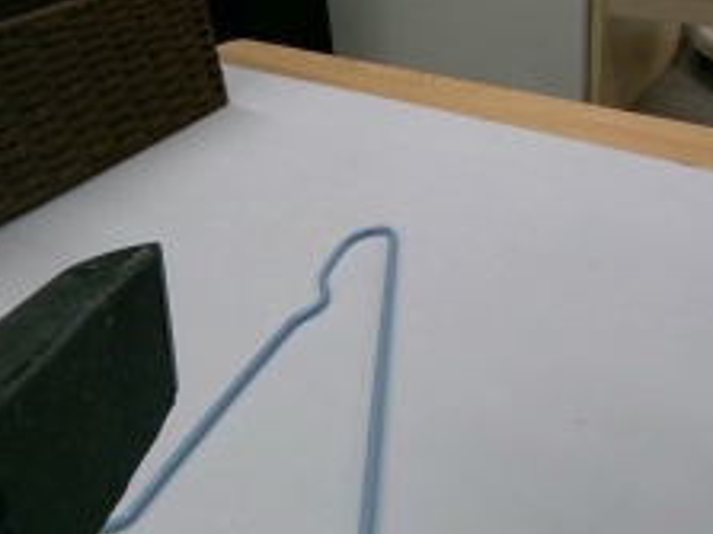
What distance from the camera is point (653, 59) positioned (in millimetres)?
1739

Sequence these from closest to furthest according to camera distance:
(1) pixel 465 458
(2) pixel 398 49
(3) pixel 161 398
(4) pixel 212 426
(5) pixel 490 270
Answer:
(3) pixel 161 398 → (1) pixel 465 458 → (4) pixel 212 426 → (5) pixel 490 270 → (2) pixel 398 49

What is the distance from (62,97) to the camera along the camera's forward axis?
49.5cm

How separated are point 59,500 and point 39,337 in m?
0.016

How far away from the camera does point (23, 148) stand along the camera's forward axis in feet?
1.594

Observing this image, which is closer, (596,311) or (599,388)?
(599,388)

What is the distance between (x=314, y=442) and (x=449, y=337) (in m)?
0.083

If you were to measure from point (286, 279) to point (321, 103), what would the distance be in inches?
9.21

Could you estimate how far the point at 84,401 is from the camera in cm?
7.6

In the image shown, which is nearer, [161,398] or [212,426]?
[161,398]

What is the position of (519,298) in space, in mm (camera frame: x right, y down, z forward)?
(84, 16, 353)

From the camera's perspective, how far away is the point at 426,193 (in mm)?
446

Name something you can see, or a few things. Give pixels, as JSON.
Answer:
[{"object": "hanger", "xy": [378, 382]}]

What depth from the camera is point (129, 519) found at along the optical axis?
0.289m

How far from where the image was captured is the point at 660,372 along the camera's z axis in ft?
0.980

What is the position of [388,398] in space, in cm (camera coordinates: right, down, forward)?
(1.5, 5.8, 31.6)

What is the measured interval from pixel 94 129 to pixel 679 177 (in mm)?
408

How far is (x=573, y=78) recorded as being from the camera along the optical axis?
5.017 feet
